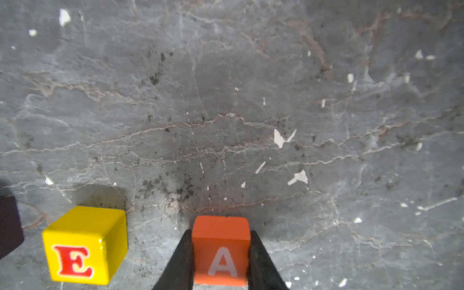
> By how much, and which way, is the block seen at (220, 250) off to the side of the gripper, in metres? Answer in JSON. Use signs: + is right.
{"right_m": -0.002}
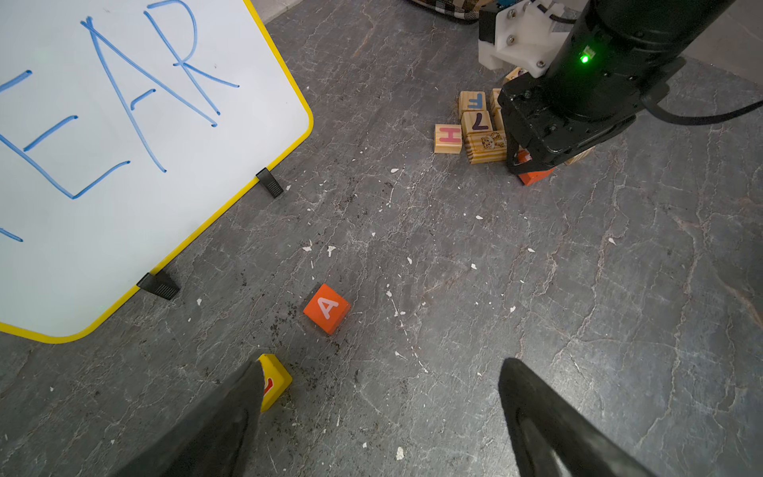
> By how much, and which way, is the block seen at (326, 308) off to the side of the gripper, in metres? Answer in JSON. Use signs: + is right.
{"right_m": -0.048}
